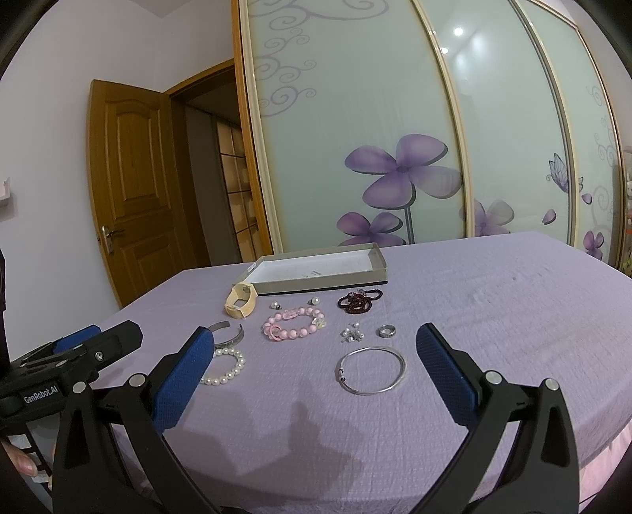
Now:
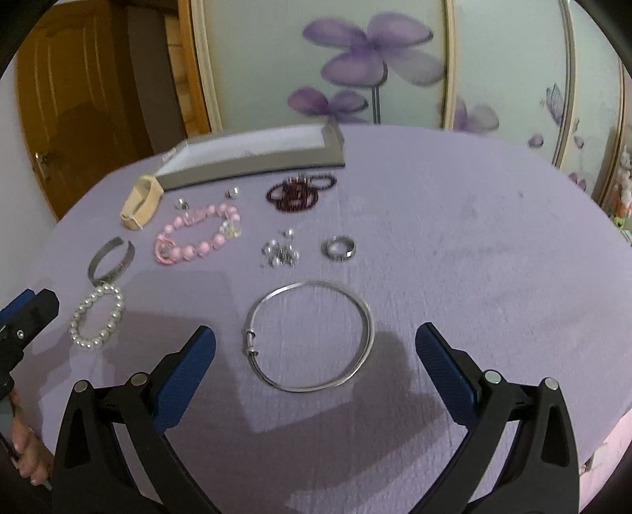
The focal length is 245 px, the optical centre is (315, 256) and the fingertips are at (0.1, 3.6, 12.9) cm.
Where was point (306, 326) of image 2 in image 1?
[370, 366]
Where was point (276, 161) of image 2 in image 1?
[339, 280]
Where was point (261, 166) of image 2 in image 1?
[330, 284]
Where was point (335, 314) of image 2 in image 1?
[386, 361]
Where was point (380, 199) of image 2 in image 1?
[410, 302]
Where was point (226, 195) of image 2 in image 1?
[309, 302]
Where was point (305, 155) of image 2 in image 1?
[360, 276]
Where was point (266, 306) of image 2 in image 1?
[348, 358]
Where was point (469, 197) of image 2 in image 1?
[472, 290]
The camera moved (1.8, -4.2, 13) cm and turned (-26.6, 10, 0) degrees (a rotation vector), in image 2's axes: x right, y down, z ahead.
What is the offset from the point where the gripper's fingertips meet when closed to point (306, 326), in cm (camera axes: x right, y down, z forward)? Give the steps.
In image 1: (370, 366)
Lens distortion: too large to triangulate
Estimated depth ~ 13.3 cm
Right of the camera = (x - centre x) * depth / focal length = (306 - 315) * 13.3 / 245 = -0.5 cm
Down from the camera = (y - centre y) * depth / focal length = (326 - 256) * 13.3 / 245 = 3.8 cm
From the fingertips = (right, down, depth) - fingertips = (-0.5, 3.8, 13.3) - (0.1, 3.6, 12.9) = (-0.6, 0.2, 0.4) cm
Would closing now pinch that exact spot? yes
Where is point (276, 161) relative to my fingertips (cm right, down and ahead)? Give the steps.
In image 1: (339, 280)
Lens distortion: too large to triangulate
Estimated depth ~ 27.1 cm
Right of the camera ~ -4.6 cm
Down from the camera ~ -11.3 cm
From the fingertips = (right, down, depth) - fingertips = (-4.6, -11.3, 27.1) - (0.1, 3.6, 12.9) = (-4.7, -14.9, 14.2) cm
Would closing now pinch that exact spot? no
